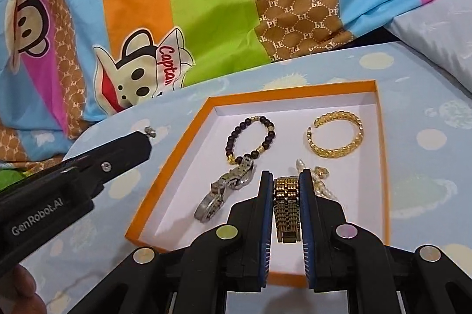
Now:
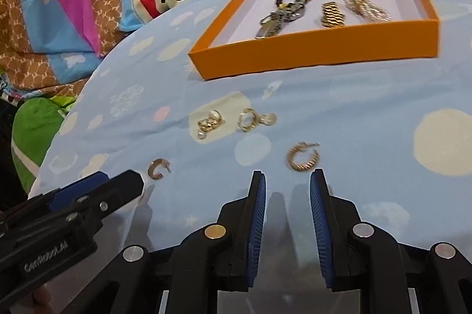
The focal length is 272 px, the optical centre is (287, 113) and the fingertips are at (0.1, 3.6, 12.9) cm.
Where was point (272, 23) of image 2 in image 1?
[212, 199]
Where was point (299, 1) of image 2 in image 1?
[250, 156]
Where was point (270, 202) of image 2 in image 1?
out of view
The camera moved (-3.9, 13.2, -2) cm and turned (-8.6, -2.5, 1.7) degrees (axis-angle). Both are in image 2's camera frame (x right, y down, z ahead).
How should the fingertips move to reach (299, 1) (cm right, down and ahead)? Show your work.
In image 1: (250, 156)
Lens distortion: too large to triangulate
Depth by eye ≈ 28.9 cm
Right of the camera ≈ 1.4 cm
Down from the camera ≈ -12.8 cm
From the fingertips = (right, down, depth) − fingertips = (1.4, -12.8, 28.9) − (0.1, 3.6, 12.9) = (1.3, -16.4, 16.0) cm
If I closed now, would that point be between the fingertips? no
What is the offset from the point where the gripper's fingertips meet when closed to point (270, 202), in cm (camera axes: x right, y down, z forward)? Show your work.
In image 1: out of view, so can't triangulate
Depth by eye ≈ 14.0 cm
Right of the camera ≈ -0.9 cm
Down from the camera ≈ 4.8 cm
From the fingertips = (right, down, depth) − fingertips = (-0.9, 4.8, 14.0) − (0.1, 3.6, 12.9) = (-1.0, 1.2, 1.1) cm
If I closed now, would that point be between the fingertips? maybe
